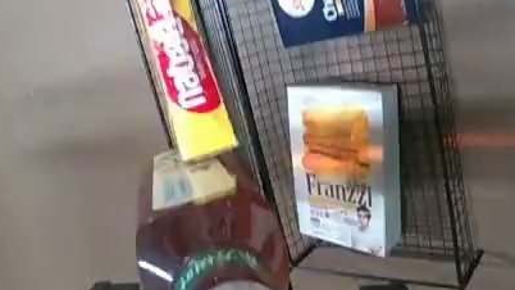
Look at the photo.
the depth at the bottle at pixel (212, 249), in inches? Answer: Maybe 9 inches.
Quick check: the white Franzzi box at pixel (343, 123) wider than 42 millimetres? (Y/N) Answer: Y
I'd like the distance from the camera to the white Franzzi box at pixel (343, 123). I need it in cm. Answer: Close to 44 centimetres.
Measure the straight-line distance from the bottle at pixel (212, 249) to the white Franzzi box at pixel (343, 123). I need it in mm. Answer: Best guess: 247 millimetres.
